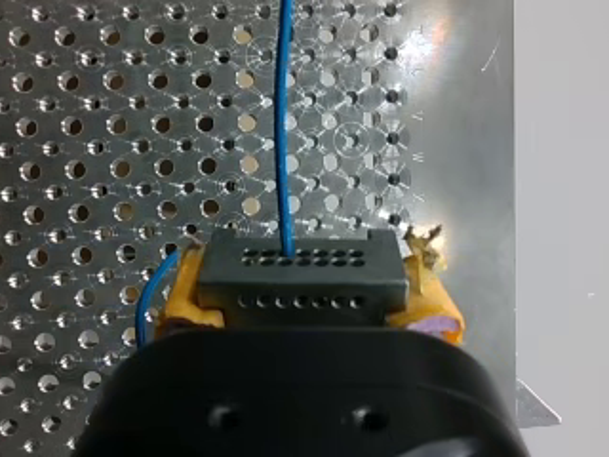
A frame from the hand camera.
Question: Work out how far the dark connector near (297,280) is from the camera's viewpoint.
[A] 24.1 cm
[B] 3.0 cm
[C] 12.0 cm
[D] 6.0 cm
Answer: C

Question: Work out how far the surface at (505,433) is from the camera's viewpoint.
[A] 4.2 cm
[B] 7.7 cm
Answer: B

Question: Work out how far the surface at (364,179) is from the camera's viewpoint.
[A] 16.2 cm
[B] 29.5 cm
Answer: B

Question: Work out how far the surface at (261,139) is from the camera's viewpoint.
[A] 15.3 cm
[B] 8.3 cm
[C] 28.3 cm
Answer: C

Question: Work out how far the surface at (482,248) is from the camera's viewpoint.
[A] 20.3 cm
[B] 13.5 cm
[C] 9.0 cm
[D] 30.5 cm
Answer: D

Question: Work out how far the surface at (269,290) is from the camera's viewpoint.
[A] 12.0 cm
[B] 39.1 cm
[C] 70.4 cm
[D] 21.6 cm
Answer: A

